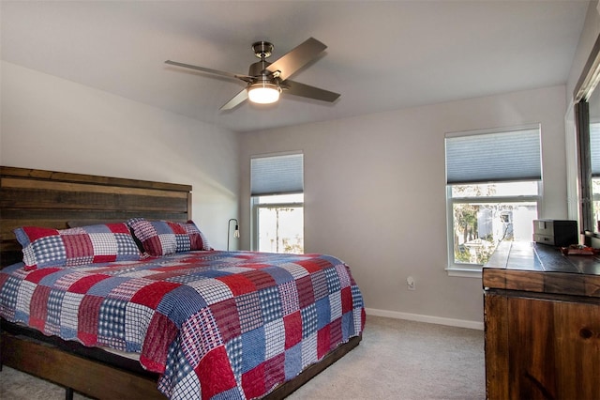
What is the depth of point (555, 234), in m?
2.10
